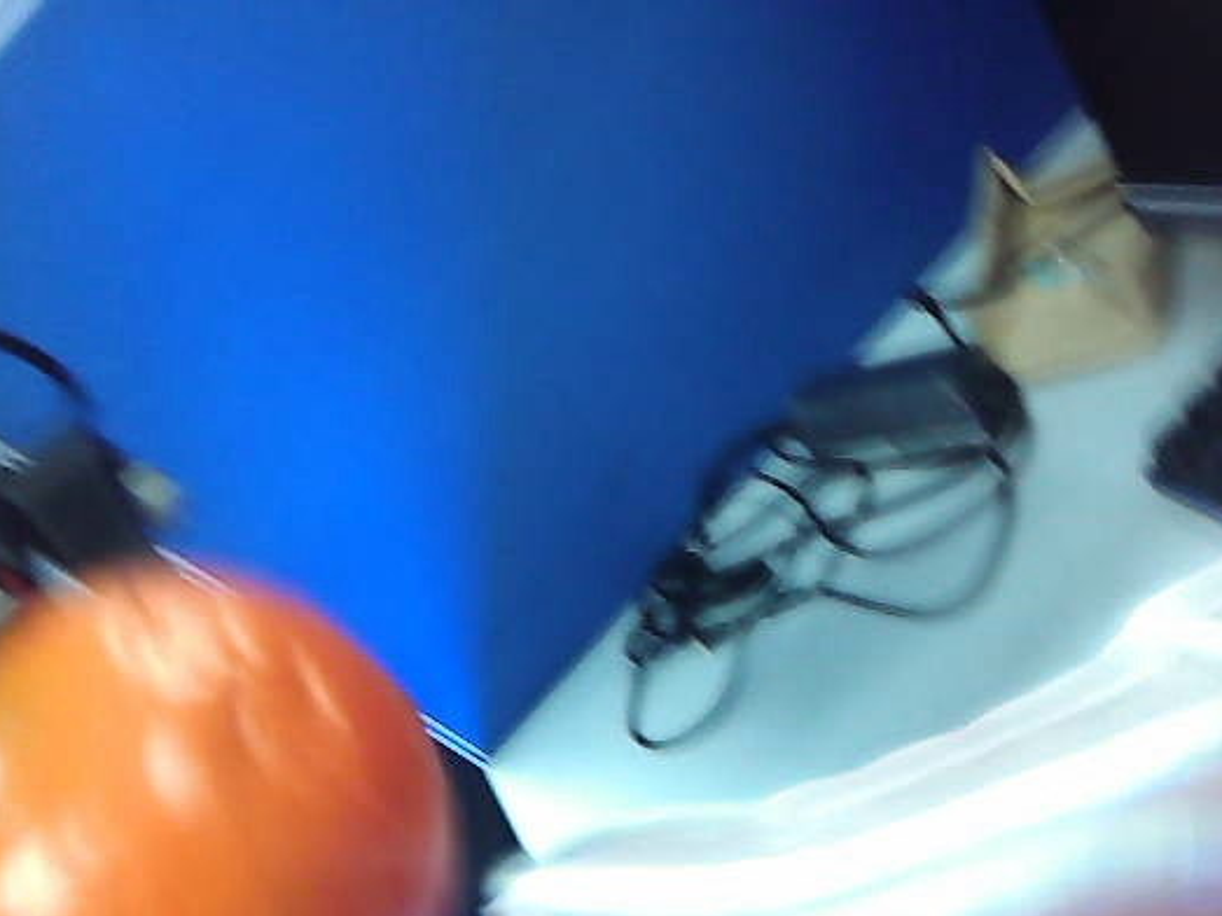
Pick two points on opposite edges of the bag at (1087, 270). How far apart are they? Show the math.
True size ≈ 9.5 cm
Opposite edges: (982, 264), (1166, 276)
Size in the image = √((1166 − 982)² + (276 − 264)²) = 184 px
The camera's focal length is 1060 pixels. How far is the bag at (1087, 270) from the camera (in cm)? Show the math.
Distance = focal length × true size ÷ size in the image = 1060 × 9.5 ÷ 184 = 54.7 cm
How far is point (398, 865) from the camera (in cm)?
14.2
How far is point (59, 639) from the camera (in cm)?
14.3
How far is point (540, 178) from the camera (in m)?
0.551
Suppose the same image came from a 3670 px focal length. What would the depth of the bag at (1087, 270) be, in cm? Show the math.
Distance = focal length × true size ÷ size in the image = 3670 × 9.5 ÷ 184 = 189.5 cm
